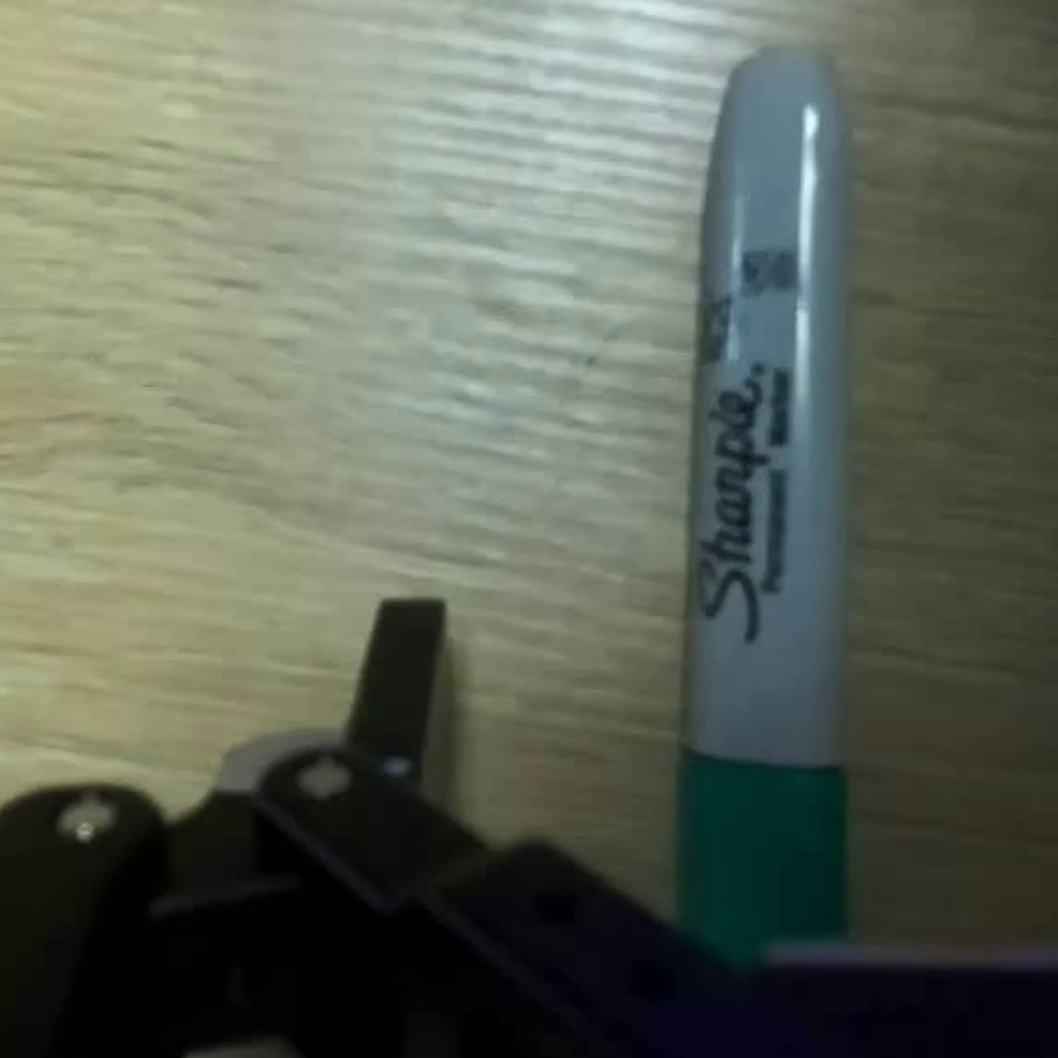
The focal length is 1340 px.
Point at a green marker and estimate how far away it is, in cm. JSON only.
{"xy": [763, 796], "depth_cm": 15.9}
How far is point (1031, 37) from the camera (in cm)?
17.5
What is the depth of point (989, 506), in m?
0.18
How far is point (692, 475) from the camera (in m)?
0.17
